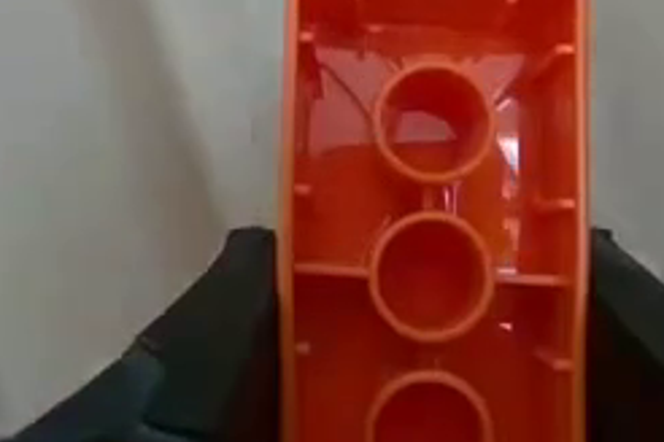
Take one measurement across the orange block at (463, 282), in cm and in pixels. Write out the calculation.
Physical span ≈ 3.1 cm
Opposite edges: (278, 279), (586, 284)
Apparent span = √((586 - 278)² + (284 - 279)²) = 308 px
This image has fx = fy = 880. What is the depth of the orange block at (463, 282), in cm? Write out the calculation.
Distance = focal length · physical span / apparent span = 880 · 3.1 / 308 = 8.9 cm
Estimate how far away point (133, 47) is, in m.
0.146
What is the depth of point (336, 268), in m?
0.088
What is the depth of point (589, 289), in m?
0.088
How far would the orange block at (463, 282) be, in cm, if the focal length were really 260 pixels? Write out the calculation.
Distance = focal length · physical span / apparent span = 260 · 3.1 / 308 = 2.6 cm
